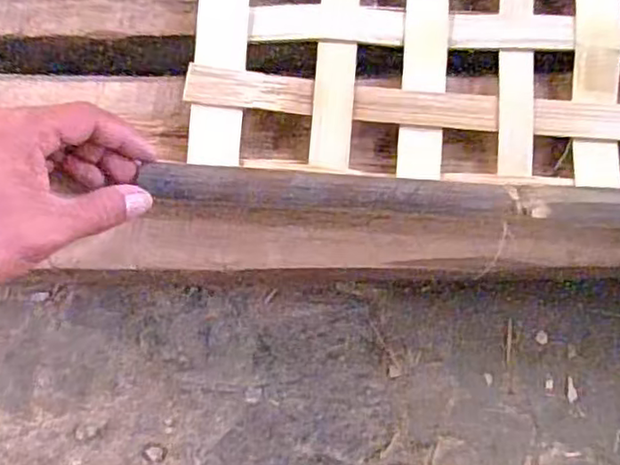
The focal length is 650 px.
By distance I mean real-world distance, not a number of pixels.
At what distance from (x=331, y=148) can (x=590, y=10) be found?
173 mm

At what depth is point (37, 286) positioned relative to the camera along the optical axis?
1.438ft

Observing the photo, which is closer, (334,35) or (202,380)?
(334,35)

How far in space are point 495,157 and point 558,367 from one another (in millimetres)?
143

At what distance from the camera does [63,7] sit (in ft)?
1.355

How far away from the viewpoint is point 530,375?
40.4 centimetres

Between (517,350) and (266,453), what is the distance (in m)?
0.170

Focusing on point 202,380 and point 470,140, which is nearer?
point 470,140

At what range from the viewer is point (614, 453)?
15.49 inches

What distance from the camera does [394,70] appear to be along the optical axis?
378 mm

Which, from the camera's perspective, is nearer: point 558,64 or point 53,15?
point 558,64

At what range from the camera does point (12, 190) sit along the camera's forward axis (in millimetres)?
314

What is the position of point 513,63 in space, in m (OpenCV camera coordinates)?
(0.119, -0.098, 0.373)

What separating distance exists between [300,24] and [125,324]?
21.7 centimetres

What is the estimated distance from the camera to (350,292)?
0.416 meters

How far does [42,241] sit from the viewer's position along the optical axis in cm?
32.5

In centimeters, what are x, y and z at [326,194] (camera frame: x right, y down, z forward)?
(1.0, -2.1, 36.1)

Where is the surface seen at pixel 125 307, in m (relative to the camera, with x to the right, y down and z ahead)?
(-0.117, 0.048, 0.429)

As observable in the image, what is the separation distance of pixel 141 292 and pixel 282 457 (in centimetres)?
13.7

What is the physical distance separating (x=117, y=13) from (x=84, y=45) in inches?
1.09

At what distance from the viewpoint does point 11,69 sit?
40.8cm
